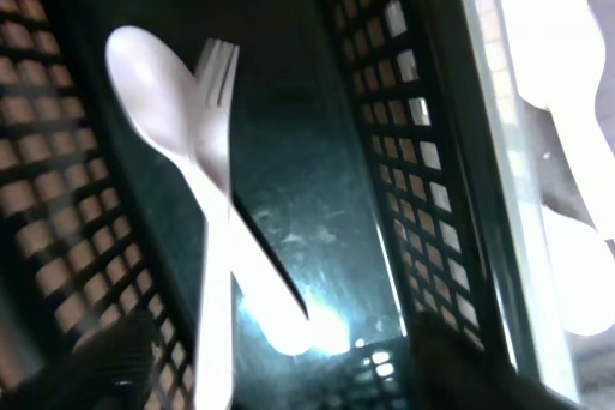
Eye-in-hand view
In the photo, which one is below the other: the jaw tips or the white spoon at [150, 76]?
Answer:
The jaw tips.
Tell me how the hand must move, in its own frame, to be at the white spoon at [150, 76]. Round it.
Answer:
5 cm to the left, 5 cm up, 9 cm forward.
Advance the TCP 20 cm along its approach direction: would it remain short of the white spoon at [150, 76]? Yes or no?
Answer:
No
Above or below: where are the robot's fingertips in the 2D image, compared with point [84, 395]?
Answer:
Above.
